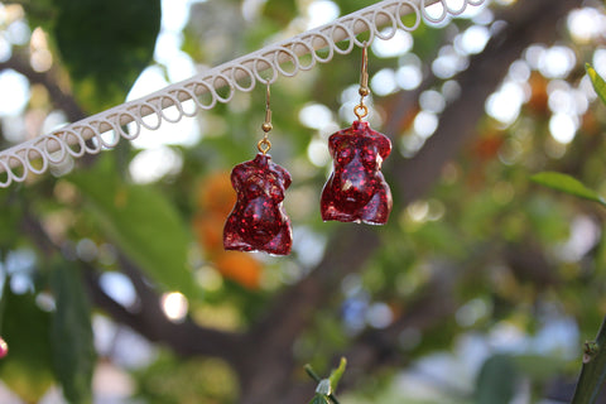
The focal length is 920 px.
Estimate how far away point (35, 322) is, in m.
0.44
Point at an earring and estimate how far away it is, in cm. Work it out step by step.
Location: (357, 169)
Edges: (355, 221), (365, 46)
Span in pixels = sqrt((365 - 355)^2 + (221 - 46)^2) = 175 px
Actual span: about 4.6 cm
Distance from the camera = focal length * actual span / span in pixels = 920 * 4.6 / 175 = 24.2 cm
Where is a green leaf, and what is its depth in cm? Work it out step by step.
Location: (139, 224)
Edges: (82, 169), (192, 289)
Span in pixels = sqrt((192 - 82)^2 + (289 - 169)^2) = 163 px
Actual span: about 7.6 cm
Distance from the camera = focal length * actual span / span in pixels = 920 * 7.6 / 163 = 42.9 cm
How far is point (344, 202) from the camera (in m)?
0.24
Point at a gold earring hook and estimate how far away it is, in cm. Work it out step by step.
Location: (362, 86)
Edges: (359, 120), (366, 44)
Span in pixels = sqrt((366 - 359)^2 + (120 - 44)^2) = 76 px
Actual span: about 2.0 cm
Distance from the camera = focal length * actual span / span in pixels = 920 * 2.0 / 76 = 24.2 cm
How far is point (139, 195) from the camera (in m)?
0.42
